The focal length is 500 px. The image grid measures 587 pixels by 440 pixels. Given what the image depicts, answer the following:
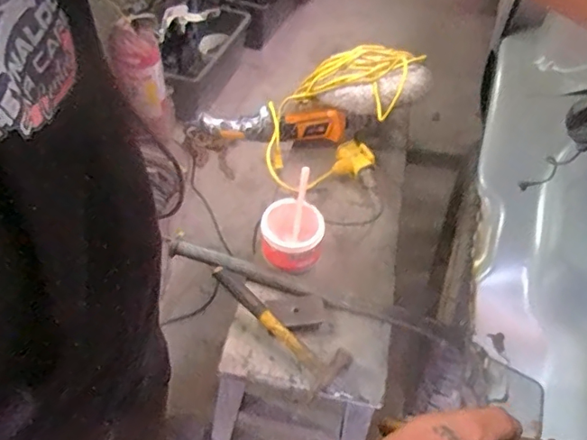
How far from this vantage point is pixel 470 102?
1956 millimetres

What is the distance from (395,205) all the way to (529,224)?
378 millimetres

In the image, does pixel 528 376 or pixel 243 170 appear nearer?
pixel 528 376

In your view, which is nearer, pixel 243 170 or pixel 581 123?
pixel 581 123

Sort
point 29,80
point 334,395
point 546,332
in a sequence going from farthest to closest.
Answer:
point 334,395 → point 546,332 → point 29,80

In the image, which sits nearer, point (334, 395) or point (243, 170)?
point (334, 395)

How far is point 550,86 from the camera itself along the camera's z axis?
0.687 meters

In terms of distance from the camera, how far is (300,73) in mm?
2228

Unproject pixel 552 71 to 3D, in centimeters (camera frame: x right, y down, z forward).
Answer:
(36.7, -21.1, 69.2)

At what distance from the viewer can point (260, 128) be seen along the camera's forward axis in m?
1.047

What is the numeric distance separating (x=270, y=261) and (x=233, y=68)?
1480 millimetres

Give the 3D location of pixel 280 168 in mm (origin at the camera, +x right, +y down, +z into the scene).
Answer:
(-24, -103, 1011)

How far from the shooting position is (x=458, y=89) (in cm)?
199.8

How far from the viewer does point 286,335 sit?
2.474 ft

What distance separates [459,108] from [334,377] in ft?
5.085

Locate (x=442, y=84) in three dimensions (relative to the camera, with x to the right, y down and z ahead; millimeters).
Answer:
(606, -553, 2018)

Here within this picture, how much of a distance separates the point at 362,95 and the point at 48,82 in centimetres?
74.1

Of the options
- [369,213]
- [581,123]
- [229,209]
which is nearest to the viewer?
[581,123]

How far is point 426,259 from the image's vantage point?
1557mm

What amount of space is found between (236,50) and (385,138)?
1.254 m

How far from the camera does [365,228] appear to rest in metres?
0.908

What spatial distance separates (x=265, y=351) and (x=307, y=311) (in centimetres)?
8.9

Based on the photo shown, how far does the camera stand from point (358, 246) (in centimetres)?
88.5
